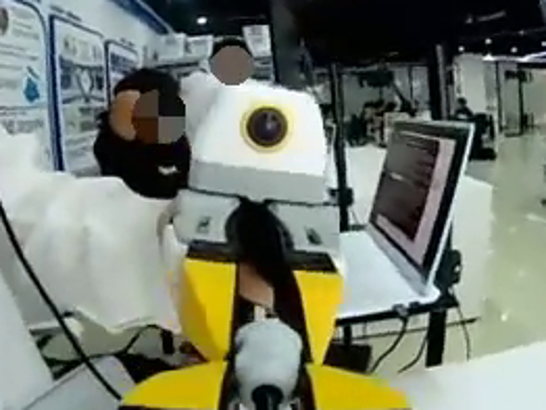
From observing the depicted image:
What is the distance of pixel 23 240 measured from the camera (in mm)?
321

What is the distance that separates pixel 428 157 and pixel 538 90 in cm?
539.5

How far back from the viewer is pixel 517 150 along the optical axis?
4936 mm

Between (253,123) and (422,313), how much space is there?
46.0 centimetres

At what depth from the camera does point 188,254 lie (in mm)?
195

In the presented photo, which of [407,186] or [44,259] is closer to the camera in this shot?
[44,259]

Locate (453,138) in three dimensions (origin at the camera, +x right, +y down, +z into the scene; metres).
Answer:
(0.257, -0.092, 0.584)

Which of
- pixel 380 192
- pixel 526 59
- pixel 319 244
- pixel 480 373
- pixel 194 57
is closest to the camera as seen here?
pixel 319 244

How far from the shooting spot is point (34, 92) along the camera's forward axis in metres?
2.099

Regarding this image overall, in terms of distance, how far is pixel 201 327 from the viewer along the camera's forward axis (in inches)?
6.86

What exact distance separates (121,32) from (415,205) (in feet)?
11.579

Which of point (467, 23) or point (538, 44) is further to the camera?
point (538, 44)

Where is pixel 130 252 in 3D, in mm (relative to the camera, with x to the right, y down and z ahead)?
(-111, 38, 329)

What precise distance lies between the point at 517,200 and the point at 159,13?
4473mm

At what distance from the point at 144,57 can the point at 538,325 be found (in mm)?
4046

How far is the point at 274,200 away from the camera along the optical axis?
0.757ft

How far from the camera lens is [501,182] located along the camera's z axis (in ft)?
15.589

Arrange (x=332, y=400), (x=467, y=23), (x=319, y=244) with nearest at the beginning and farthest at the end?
1. (x=332, y=400)
2. (x=319, y=244)
3. (x=467, y=23)

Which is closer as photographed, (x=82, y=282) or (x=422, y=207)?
(x=82, y=282)

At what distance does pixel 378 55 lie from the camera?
69.3 centimetres

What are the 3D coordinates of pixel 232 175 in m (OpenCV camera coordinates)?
(-0.021, -0.015, 0.227)

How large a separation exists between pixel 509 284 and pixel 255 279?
9.156 ft

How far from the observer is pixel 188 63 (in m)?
4.282
